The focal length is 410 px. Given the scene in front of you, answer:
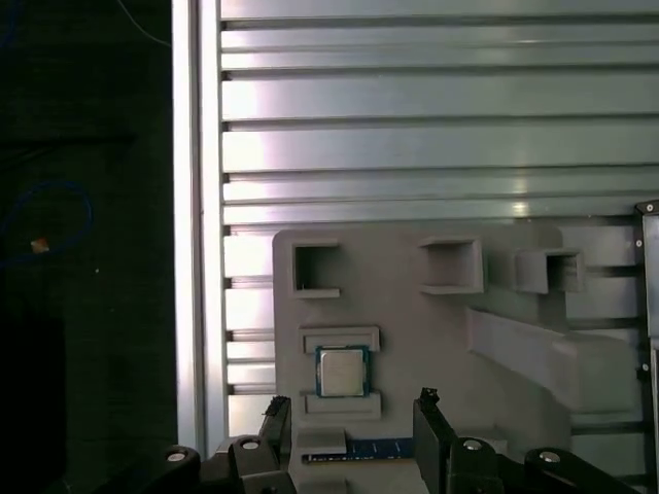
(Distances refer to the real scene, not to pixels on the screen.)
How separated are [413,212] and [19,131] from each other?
4.414 feet

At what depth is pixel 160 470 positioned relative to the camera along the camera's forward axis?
96mm

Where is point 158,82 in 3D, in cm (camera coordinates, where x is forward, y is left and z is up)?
(118.9, 49.9, 50.0)

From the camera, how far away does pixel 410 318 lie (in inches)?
11.93

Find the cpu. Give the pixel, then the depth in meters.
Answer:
[340, 372], 0.287 meters

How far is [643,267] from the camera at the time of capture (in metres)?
0.31

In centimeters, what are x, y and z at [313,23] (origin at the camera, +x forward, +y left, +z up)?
(31.8, 1.1, 18.0)

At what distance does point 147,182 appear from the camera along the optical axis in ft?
3.88

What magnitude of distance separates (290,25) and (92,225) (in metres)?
1.09

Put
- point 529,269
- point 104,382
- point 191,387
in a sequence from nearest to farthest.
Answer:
point 529,269 → point 191,387 → point 104,382

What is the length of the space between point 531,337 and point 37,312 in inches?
53.17

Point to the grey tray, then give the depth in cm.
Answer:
[412, 329], 30.3 cm

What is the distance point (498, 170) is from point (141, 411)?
1194 millimetres

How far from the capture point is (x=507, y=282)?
30.6 cm

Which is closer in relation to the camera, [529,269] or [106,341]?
[529,269]

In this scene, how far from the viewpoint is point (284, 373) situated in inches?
11.84

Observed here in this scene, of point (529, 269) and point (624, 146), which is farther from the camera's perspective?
point (624, 146)

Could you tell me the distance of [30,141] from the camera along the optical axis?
106.9 cm

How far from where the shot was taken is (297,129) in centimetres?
31.6
